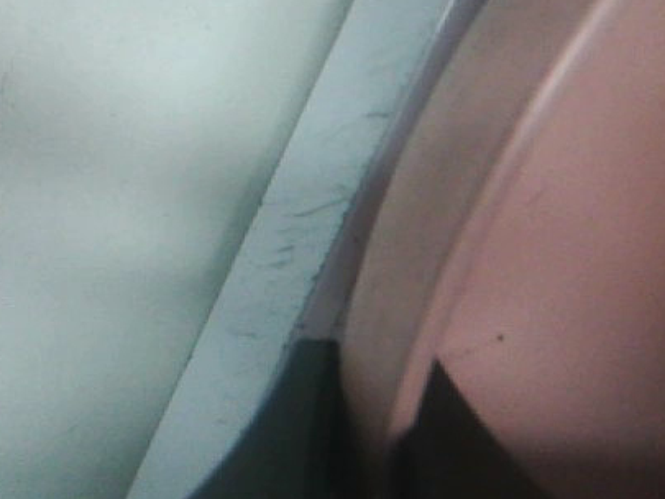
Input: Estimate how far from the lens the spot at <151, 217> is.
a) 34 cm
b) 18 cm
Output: b
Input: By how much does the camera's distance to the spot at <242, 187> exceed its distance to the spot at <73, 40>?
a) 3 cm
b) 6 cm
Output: a
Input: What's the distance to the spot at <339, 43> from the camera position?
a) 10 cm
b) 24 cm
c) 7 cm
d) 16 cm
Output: d
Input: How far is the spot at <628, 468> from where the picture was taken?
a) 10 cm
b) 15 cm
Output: b
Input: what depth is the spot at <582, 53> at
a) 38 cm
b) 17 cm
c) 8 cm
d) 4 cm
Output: c
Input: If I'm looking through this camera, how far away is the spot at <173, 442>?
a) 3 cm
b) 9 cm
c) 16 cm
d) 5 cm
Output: c
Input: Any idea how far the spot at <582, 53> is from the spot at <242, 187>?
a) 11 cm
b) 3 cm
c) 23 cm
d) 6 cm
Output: a
